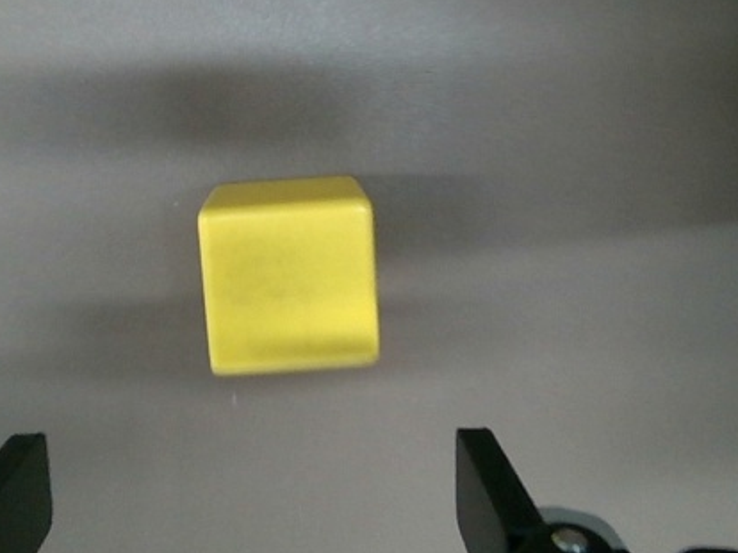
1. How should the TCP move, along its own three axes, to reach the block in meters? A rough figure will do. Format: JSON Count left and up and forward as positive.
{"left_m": -0.01, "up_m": 0.03, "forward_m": 0.04}
